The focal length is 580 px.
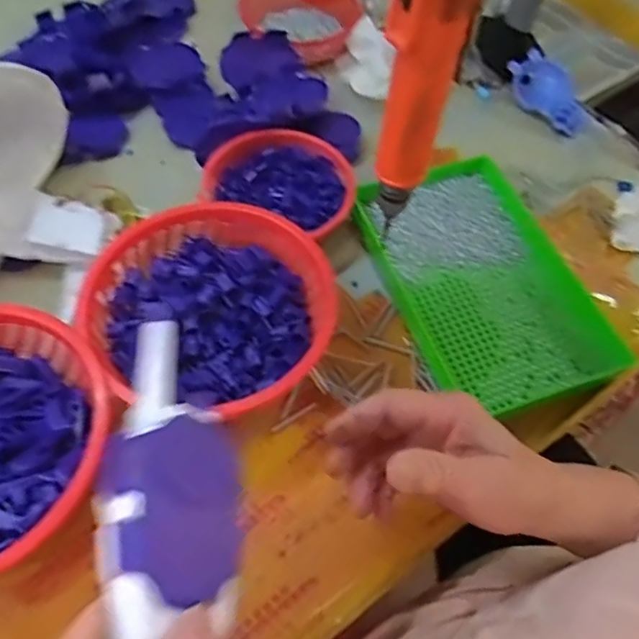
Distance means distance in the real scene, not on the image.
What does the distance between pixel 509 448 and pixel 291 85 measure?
0.442m

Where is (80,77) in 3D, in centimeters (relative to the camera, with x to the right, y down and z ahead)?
(-24.8, -25.2, 60.1)

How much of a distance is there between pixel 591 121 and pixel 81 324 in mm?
556

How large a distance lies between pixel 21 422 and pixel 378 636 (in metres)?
0.297

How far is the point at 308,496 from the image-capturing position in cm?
42.2

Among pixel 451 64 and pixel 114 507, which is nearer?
pixel 114 507

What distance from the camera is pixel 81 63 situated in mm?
606

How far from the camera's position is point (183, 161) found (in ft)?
1.928

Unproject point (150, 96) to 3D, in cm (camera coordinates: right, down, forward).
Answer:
(-17.5, -23.0, 59.7)

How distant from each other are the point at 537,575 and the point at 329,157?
1.273 feet

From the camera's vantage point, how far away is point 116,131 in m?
0.602

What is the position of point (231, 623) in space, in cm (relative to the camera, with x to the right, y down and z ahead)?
(-4.0, 13.8, 26.3)

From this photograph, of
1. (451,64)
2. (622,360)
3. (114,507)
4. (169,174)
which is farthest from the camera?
(169,174)

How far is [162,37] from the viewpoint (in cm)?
65.0

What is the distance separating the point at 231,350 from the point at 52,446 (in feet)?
0.460

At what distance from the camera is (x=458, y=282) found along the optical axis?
1.684ft

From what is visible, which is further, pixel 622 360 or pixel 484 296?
pixel 484 296

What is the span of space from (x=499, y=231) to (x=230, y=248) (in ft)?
0.814

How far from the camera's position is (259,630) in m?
0.376

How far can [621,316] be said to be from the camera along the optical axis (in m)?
0.513

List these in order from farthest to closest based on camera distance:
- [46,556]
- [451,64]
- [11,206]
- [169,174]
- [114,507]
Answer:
1. [169,174]
2. [11,206]
3. [46,556]
4. [451,64]
5. [114,507]

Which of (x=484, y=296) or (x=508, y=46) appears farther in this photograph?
(x=508, y=46)

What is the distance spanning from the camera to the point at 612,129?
24.49 inches
